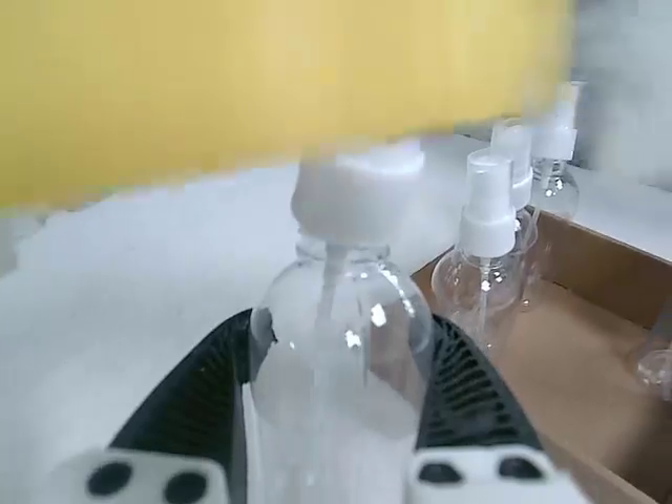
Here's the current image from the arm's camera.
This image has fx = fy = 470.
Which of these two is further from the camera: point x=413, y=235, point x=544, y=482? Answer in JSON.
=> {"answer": "point x=413, y=235"}
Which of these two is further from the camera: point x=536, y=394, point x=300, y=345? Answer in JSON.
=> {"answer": "point x=536, y=394"}
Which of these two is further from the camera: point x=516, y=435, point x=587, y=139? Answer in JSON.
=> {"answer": "point x=587, y=139"}
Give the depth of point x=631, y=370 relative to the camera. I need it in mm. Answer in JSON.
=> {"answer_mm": 296}
